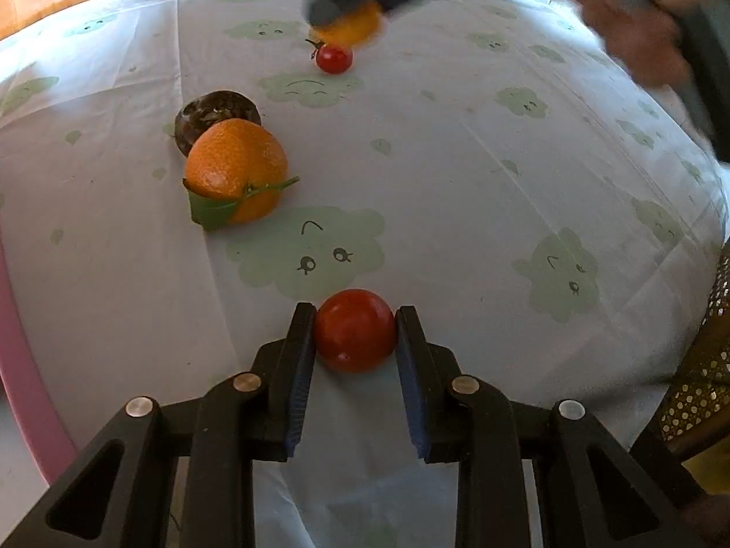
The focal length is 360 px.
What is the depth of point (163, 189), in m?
0.148
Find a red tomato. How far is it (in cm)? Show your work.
Location: (354, 326)
Endpoints: (349, 289), (360, 372)
Size in pixels = sqrt((360 - 349)^2 + (372 - 289)^2) = 84 px
Physical size: about 2.7 cm
Depth = focal length * physical size / size in pixels = 360 * 2.7 / 84 = 11.6 cm
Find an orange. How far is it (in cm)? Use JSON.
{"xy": [361, 24], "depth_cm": 15.4}
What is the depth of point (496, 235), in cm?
16.8
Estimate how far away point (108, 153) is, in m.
0.154
